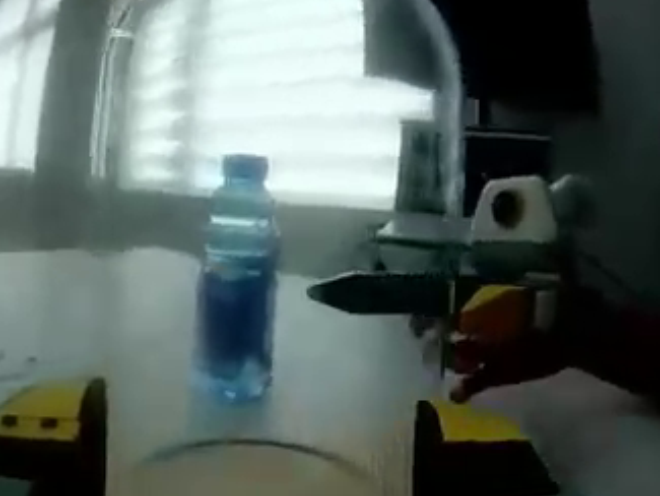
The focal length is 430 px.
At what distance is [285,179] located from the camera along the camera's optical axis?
146.5 centimetres

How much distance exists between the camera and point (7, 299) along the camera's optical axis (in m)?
0.519

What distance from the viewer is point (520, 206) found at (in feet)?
0.933

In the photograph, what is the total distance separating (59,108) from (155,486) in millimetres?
2607

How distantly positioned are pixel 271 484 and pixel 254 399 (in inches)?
5.60

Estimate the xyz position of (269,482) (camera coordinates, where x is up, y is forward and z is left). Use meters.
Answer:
(-0.140, 0.227, 0.031)

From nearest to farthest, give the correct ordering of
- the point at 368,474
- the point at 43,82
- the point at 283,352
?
the point at 368,474, the point at 283,352, the point at 43,82

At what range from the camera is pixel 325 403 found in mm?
380

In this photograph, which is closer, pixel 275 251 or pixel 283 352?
pixel 275 251

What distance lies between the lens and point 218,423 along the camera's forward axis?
0.318 metres

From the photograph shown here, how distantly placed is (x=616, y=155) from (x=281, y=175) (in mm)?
1095

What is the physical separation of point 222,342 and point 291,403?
92mm

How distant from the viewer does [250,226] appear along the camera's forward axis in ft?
1.097

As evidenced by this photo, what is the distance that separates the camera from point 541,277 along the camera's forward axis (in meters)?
0.258

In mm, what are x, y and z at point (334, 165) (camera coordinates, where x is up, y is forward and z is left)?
(268, 1392, -15)

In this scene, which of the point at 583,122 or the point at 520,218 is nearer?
the point at 520,218

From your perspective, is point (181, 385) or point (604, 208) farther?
point (604, 208)

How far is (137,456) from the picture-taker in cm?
23.4

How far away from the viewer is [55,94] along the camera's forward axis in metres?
2.117

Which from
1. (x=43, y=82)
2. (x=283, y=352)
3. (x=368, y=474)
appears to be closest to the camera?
(x=368, y=474)

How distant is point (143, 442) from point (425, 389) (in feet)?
0.911

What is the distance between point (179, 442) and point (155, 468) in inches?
2.37

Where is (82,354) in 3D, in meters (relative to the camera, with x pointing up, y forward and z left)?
(-0.122, 0.399, 0.262)
